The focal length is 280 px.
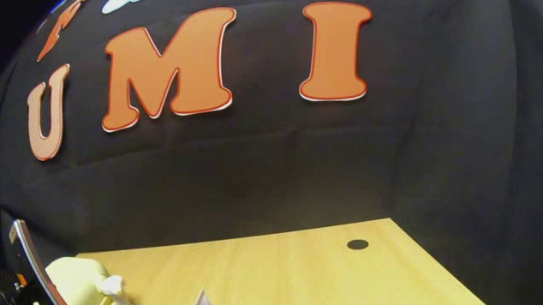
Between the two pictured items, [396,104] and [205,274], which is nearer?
[205,274]

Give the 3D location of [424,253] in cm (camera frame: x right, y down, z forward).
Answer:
(33.5, 25.2, 50.2)

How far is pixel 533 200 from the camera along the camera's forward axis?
482 millimetres

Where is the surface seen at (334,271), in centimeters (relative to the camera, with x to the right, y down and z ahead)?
(11.9, 27.5, 50.2)

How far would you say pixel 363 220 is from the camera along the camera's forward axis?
2.458 ft

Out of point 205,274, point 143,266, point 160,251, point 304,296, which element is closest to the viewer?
point 304,296

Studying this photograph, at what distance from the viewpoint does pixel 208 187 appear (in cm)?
71.5

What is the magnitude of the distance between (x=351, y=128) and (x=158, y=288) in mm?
646

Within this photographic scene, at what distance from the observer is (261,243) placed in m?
0.694

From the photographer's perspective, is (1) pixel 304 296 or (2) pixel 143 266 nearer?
(1) pixel 304 296

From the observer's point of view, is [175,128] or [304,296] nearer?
[304,296]

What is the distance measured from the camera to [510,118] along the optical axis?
56.5cm

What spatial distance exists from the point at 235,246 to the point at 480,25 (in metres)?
0.998

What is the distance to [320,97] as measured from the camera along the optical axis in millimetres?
663

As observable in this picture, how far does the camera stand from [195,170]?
703 millimetres

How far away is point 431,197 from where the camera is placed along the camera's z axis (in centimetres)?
68.5

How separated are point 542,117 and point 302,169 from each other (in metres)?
0.683

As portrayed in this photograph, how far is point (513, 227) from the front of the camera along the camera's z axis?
0.538m

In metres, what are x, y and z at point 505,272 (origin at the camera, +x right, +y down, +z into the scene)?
(0.707, 0.403, 0.534)

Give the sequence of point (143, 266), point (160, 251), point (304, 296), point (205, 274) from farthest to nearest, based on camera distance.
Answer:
point (160, 251) → point (143, 266) → point (205, 274) → point (304, 296)

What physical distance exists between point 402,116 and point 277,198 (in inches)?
16.49

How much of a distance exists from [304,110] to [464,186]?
51.3 centimetres

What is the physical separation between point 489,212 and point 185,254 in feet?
2.985
